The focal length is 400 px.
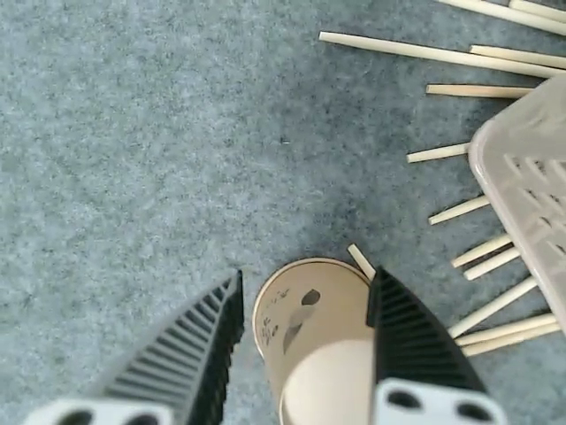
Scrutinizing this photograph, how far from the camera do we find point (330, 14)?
17.2 centimetres

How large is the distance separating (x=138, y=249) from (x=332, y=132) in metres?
0.115

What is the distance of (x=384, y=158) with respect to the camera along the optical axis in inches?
7.37

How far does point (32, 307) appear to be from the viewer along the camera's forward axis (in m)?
0.218

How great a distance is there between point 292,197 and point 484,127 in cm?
9.1

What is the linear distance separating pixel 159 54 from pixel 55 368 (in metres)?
0.179

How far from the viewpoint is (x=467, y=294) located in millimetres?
204

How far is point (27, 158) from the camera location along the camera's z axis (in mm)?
199

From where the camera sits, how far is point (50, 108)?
192 mm

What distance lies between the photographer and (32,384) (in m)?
0.227

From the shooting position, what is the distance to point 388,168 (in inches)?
7.42

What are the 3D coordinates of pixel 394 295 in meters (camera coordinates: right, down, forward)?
(0.033, 0.024, 0.110)

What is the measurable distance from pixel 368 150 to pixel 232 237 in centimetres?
7.9

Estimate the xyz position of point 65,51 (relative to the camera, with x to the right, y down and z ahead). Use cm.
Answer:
(-9.6, -7.2, 18.6)

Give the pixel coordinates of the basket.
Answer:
[531,186]
